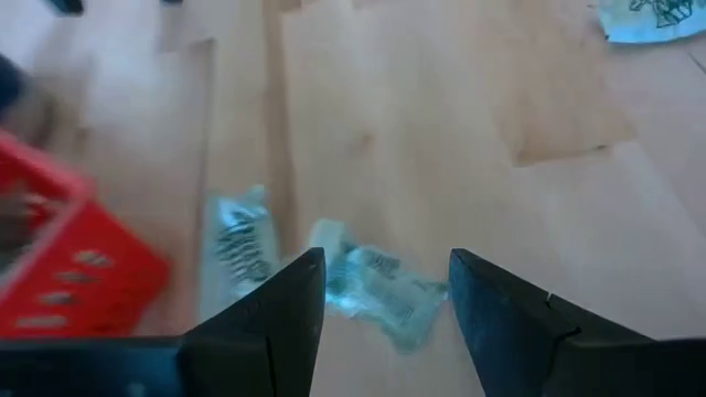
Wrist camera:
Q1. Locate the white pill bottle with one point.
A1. no white pill bottle in this image

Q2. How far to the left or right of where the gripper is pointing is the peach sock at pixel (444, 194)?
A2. no peach sock in this image

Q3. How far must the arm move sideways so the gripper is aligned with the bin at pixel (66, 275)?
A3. left 9.4 cm

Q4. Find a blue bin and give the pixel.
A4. blue bin not visible

